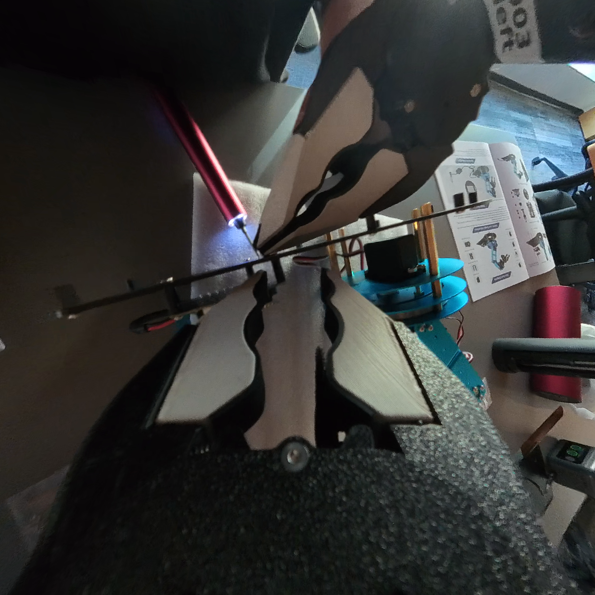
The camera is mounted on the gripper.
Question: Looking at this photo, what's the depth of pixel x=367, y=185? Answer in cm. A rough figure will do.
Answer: 15 cm

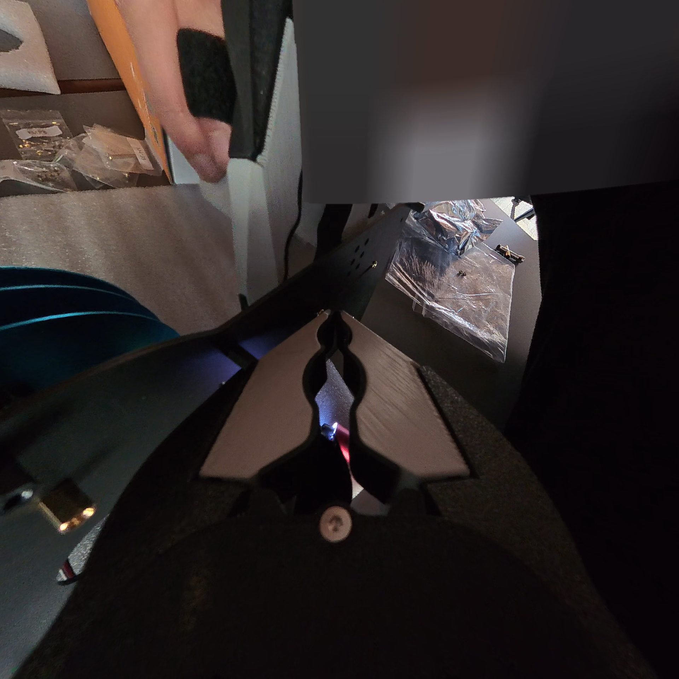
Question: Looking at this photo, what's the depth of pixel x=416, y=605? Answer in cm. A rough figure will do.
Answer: 4 cm

